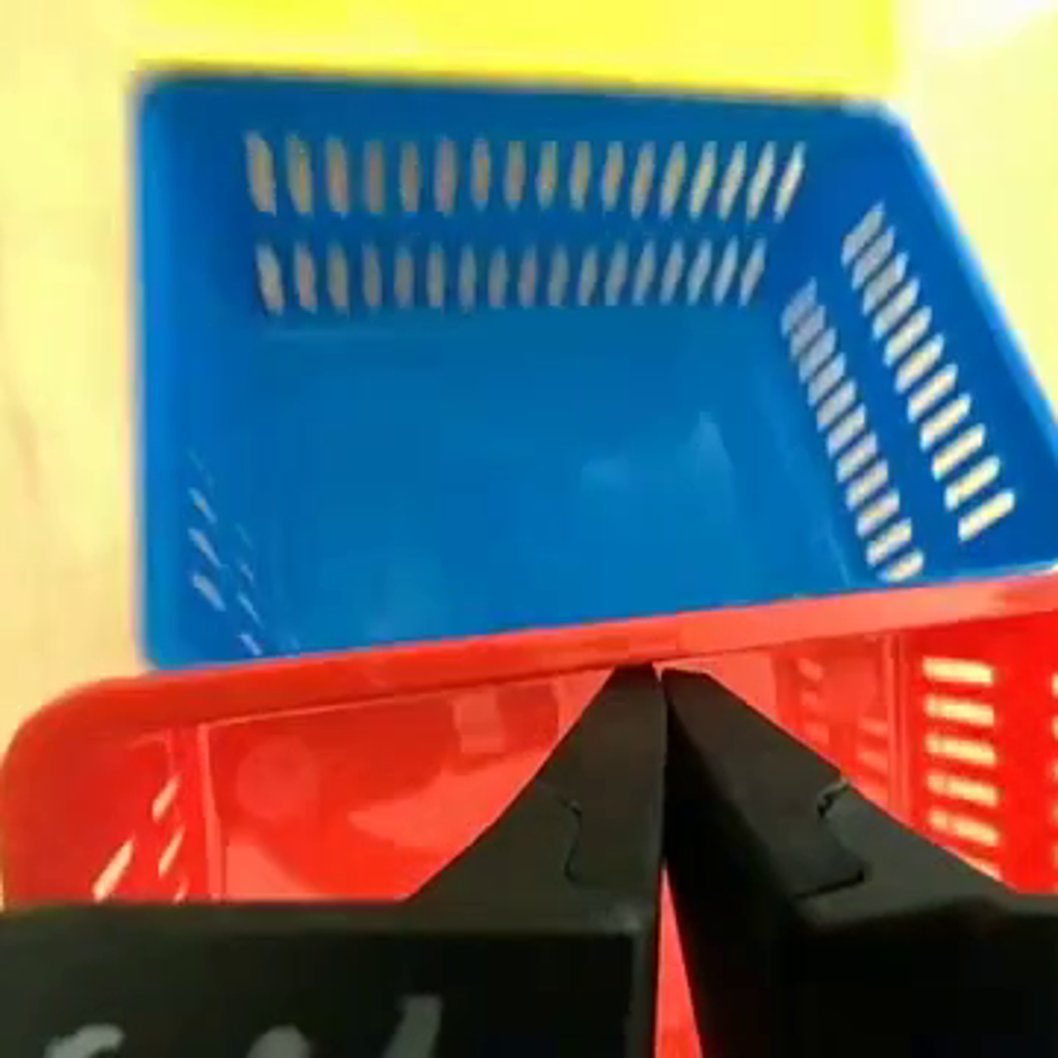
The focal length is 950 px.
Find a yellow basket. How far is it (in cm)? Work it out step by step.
Pixel: (577, 54)
Edges: (142, 48), (894, 48)
Size in the image = 894 - 142 = 752 px
Real size ≈ 13.6 cm
Depth = focal length · real size / size in the image = 950 · 13.6 / 752 = 17.2 cm
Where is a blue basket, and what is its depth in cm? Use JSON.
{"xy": [586, 368], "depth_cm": 22.8}
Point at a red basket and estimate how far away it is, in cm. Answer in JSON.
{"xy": [1015, 703], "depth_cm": 15.8}
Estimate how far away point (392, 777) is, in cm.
17.0
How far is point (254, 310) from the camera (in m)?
0.20
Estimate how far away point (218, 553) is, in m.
0.16
